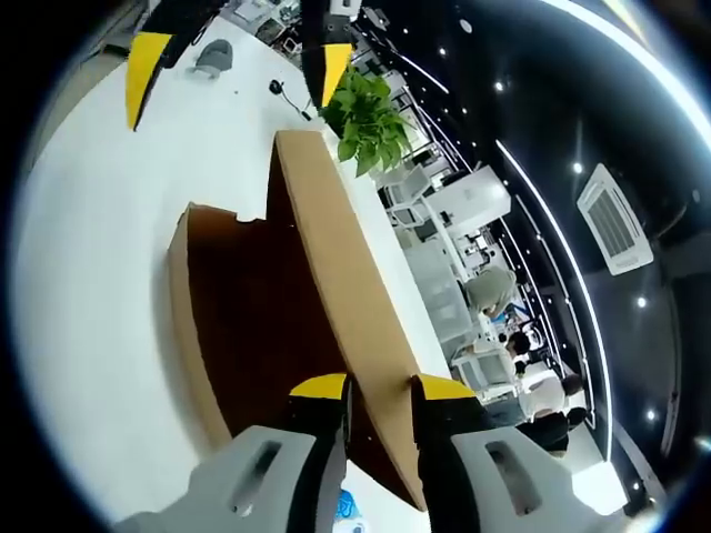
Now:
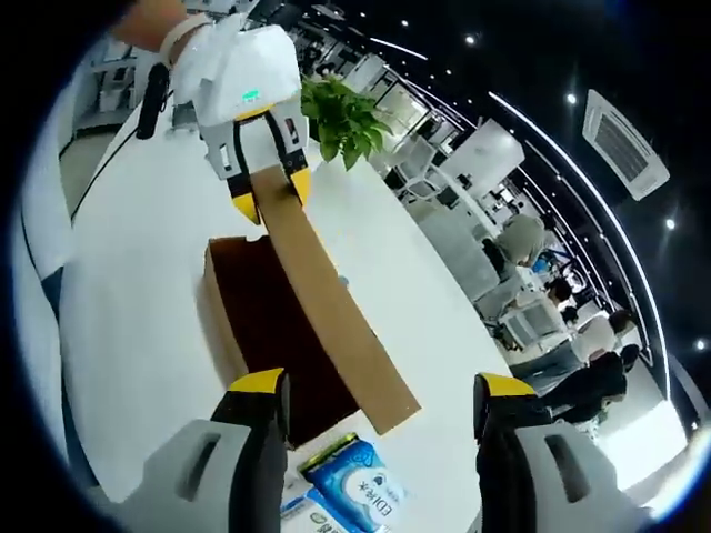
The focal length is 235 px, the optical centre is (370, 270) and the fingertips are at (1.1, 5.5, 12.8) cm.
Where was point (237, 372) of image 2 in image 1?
[187, 375]
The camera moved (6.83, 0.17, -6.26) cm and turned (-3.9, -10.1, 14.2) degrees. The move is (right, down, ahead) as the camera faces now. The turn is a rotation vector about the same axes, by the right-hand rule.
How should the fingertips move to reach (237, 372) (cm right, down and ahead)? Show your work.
Same point in image 1: (187, 375)
Lens distortion: too large to triangulate
Depth by eye ~ 26.0 cm
Right of the camera ~ -18.1 cm
Down from the camera ~ 13.9 cm
From the fingertips = (right, down, depth) - fingertips = (-18.1, 13.9, 26.0) - (1.1, 5.5, 12.8) = (-19.2, 8.4, 13.2) cm
Would the fingertips close on that exact spot? no
